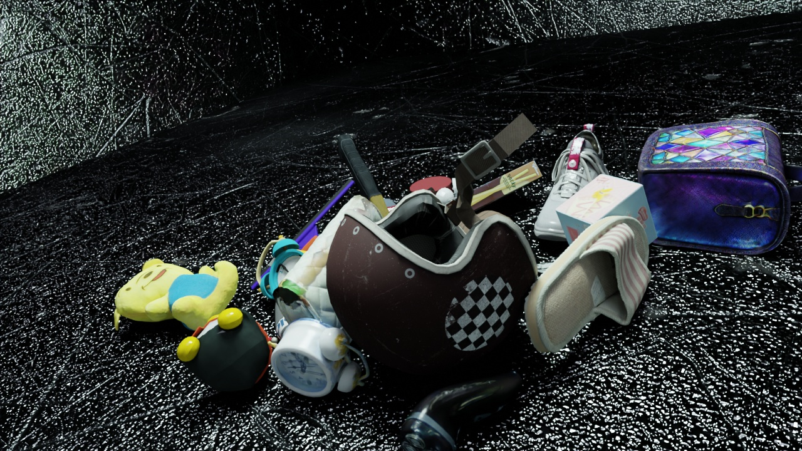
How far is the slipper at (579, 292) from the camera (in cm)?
67.5
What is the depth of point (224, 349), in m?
0.681
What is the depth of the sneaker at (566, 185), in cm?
93.0
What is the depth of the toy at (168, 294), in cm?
91.9
